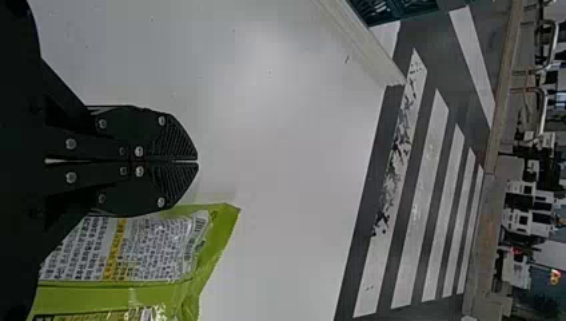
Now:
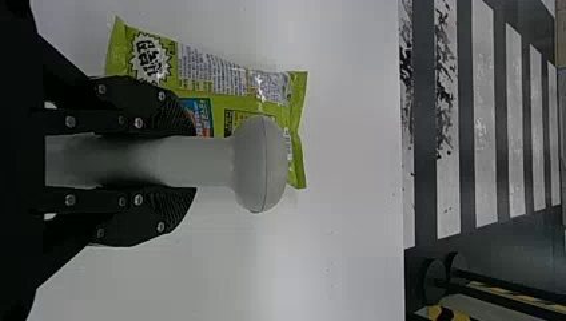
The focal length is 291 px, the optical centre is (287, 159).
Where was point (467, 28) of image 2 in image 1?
[426, 119]
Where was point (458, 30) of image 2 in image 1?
[418, 119]
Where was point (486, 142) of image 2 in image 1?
[418, 226]
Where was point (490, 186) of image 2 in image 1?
[412, 269]
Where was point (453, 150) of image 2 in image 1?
[388, 229]
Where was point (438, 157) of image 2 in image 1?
[373, 234]
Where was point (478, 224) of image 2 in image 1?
[393, 305]
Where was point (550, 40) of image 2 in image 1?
[484, 147]
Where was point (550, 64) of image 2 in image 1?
[480, 168]
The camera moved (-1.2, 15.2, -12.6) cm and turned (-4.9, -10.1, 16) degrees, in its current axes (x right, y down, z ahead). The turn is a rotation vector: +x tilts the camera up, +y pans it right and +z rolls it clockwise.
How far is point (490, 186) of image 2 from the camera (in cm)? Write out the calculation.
Match in image 1: (412, 269)
Lens distortion: small
With the camera's turn undone = (412, 269) rotated by (4.9, 10.1, -16) degrees = (499, 203)
Disparity in y = 203 - 186 = 17 px
Pixels from centre = 203 - 159 = 44 px
Depth = (focal length * move down - pixels from centre * move ahead) / disparity = (291 * 15.2 - 44 * (-12.6)) / 17 = (4423.2 - (-554.4)) / 17 = 4977.6 / 17 = 292.8 cm
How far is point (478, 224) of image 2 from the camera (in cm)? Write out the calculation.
Match in image 1: (393, 305)
Lens distortion: small
With the camera's turn undone = (393, 305) rotated by (4.9, 10.1, -16) degrees = (486, 244)
Disparity in y = 244 - 224 = 20 px
Pixels from centre = 244 - 159 = 85 px
Depth = (focal length * move down - pixels from centre * move ahead) / disparity = (291 * 15.2 - 85 * (-12.6)) / 20 = (4423.2 - (-1071)) / 20 = 5494.2 / 20 = 274.7 cm
